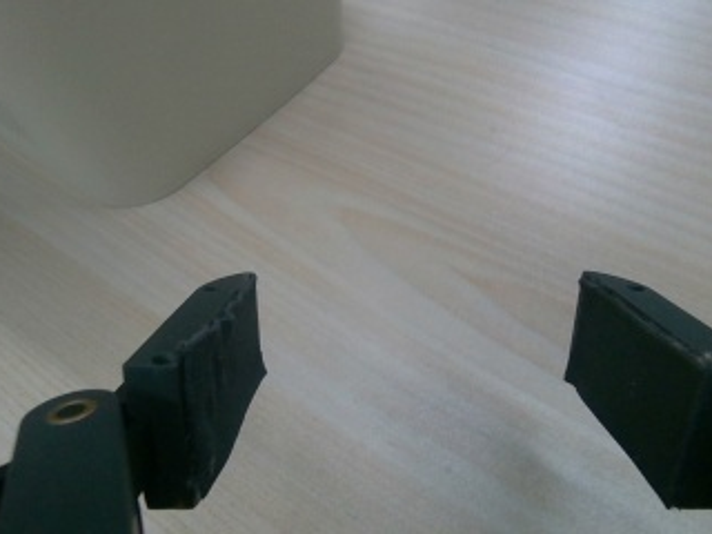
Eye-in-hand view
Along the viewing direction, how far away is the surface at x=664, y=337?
about 71 millimeters
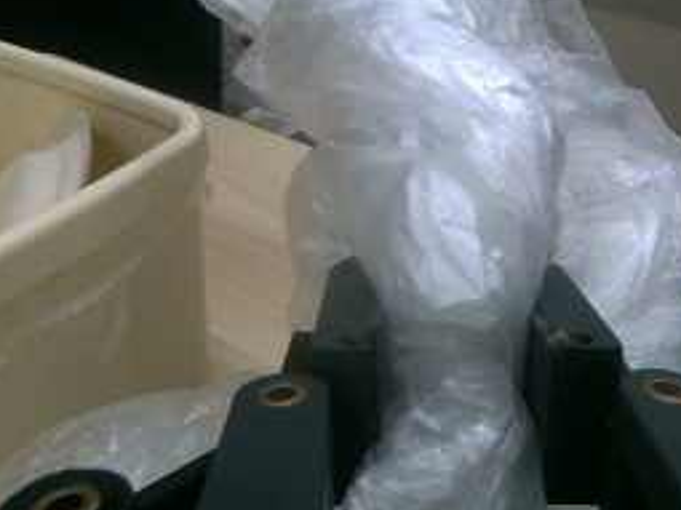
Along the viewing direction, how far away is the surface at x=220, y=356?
about 329 millimeters
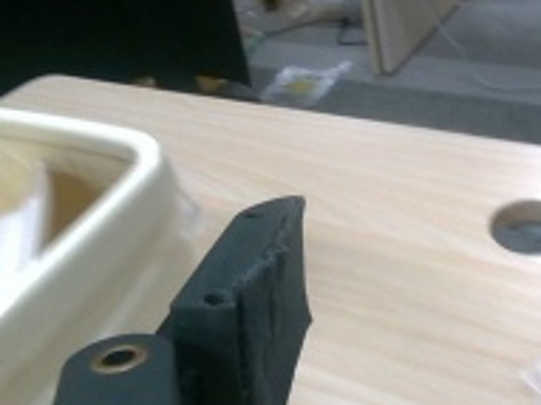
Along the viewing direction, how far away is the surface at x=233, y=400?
about 74 millimeters
